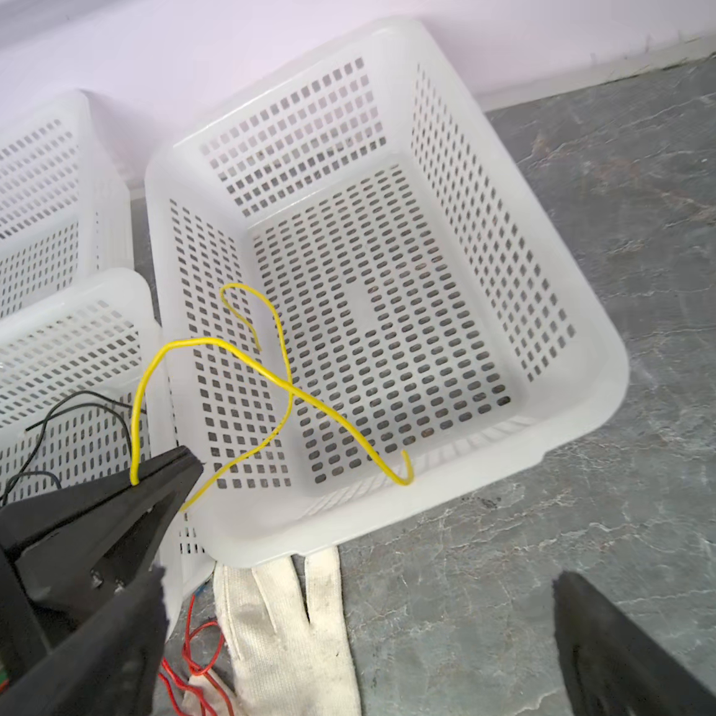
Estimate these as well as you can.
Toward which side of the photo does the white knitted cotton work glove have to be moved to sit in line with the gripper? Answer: Right
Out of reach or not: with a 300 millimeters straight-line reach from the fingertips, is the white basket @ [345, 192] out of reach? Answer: Yes
